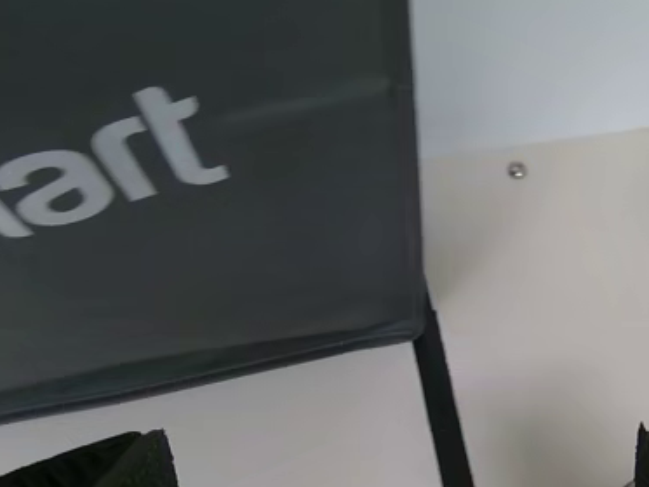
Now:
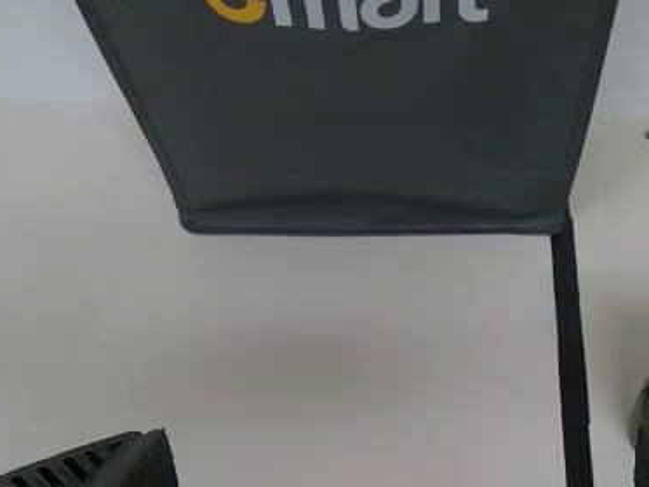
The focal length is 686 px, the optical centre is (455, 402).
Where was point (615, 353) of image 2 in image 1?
out of view
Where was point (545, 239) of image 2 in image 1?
[406, 346]
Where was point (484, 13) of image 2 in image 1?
[220, 170]
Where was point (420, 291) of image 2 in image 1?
[259, 454]
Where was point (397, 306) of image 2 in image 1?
[234, 483]
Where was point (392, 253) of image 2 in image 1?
[215, 406]
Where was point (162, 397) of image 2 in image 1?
out of view
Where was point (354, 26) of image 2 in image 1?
[26, 228]
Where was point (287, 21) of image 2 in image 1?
out of view
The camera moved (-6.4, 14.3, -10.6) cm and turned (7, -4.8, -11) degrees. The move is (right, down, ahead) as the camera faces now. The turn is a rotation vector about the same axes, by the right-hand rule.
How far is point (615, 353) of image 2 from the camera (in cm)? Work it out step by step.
Match in image 1: out of view, so can't triangulate
Depth by eye: about 49.6 cm
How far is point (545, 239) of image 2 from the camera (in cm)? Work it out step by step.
Match in image 1: (406, 346)
Lens distortion: small
With the camera's turn undone = (406, 346) rotated by (-7, 4.8, 11) degrees = (467, 427)
Shift in y = 427 - 239 = 188 px
Pixels from centre = 427 - 402 = 25 px
Depth = (focal length * move down - pixels from centre * move ahead) / shift = (686 * 14.3 - 25 * (-10.6)) / 188 = (9809.8 - (-265)) / 188 = 10074.8 / 188 = 53.6 cm
